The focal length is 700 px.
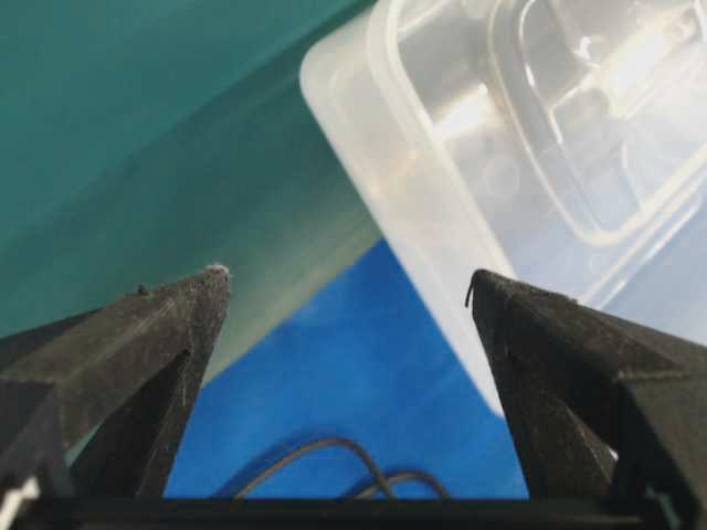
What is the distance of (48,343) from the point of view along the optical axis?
108mm

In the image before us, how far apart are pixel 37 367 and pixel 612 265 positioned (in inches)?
12.34

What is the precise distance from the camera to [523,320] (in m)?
0.13

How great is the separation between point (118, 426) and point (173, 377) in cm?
1.4

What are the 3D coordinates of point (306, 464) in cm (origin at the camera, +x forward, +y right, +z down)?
(30.8, -1.5, 8.9)

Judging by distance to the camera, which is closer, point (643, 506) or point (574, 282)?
point (643, 506)

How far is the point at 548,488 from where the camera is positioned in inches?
4.81

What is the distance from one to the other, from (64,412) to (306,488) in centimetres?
22.8

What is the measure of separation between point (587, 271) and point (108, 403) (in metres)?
0.29

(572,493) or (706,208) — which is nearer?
(572,493)

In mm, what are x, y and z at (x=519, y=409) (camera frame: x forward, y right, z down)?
(135, 34, 29)

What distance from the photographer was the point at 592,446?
127mm

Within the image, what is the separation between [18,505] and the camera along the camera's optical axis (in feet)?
0.28

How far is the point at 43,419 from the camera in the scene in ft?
0.29

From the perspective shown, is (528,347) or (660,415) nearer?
(660,415)

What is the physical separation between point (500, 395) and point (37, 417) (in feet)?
0.30

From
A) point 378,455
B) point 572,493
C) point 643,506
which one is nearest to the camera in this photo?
point 643,506

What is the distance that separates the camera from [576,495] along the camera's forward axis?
0.12 metres

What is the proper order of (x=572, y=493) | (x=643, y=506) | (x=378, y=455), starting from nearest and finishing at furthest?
1. (x=643, y=506)
2. (x=572, y=493)
3. (x=378, y=455)

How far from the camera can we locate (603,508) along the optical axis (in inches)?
3.70

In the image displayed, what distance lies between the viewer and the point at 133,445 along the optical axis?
129 mm

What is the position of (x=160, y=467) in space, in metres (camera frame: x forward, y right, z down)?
(0.130, -0.033, 0.038)
